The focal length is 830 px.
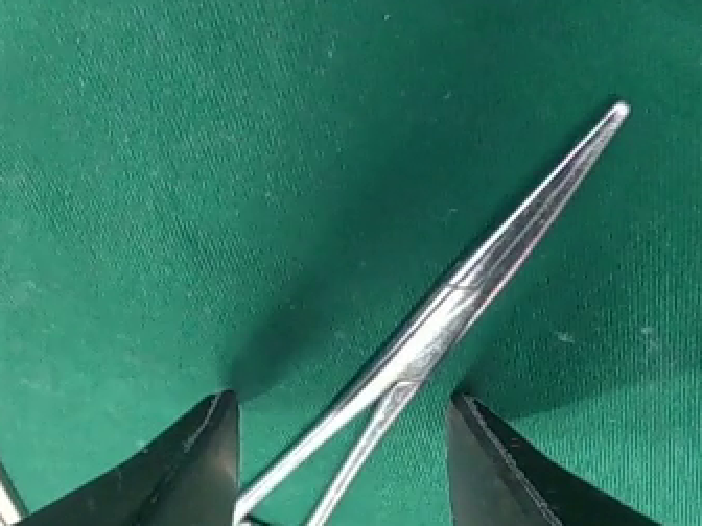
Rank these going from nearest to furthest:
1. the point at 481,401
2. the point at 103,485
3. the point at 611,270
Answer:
the point at 103,485, the point at 611,270, the point at 481,401

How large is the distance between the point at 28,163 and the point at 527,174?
0.240ft

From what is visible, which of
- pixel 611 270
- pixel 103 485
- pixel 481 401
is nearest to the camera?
pixel 103 485

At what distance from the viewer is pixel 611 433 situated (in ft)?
0.474

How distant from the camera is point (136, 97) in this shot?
0.373ft

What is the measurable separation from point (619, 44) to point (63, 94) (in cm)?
7.3

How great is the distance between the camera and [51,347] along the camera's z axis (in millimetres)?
151

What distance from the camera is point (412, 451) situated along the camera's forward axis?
159mm

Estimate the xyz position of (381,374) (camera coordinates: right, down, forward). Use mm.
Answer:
(5, 20, 143)

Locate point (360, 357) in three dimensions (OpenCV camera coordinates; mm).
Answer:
(2, 17, 142)

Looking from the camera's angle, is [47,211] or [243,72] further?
[47,211]

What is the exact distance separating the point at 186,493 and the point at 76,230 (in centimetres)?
5.1

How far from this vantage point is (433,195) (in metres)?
0.117

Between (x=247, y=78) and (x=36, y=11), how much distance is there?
28 mm

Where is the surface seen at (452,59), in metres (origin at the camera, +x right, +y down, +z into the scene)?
(0.013, -0.025, 0.104)

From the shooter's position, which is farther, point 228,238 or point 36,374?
point 36,374

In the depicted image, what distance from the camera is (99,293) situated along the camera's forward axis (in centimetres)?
14.0

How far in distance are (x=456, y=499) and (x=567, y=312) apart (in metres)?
0.039

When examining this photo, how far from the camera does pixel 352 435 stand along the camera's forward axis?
0.158 m

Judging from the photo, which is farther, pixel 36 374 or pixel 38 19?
pixel 36 374

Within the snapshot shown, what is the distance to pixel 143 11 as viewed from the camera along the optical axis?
10.5 cm

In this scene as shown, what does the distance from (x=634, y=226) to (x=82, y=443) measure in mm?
119

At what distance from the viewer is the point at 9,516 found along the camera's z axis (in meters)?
0.193
